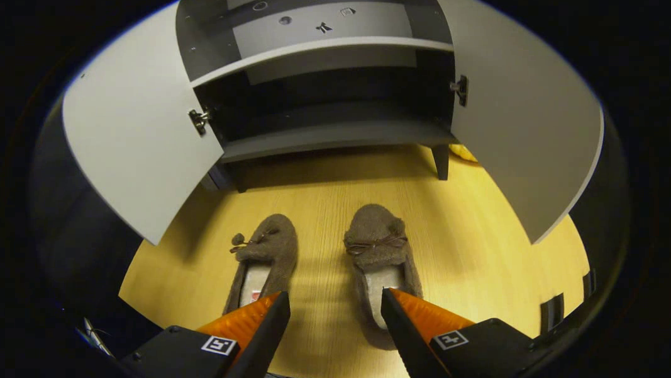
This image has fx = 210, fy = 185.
Query: Give me the range from the camera to pixel (x=244, y=205). Report lengths in mm.
Result: 424 mm.
Query: Straight-line distance, pixel (x=244, y=205) to pixel (x=325, y=353) (mm)?
Result: 374 mm.
Query: Let me know the depth of pixel (x=325, y=353). Report lengths in mm.
Result: 178 mm.
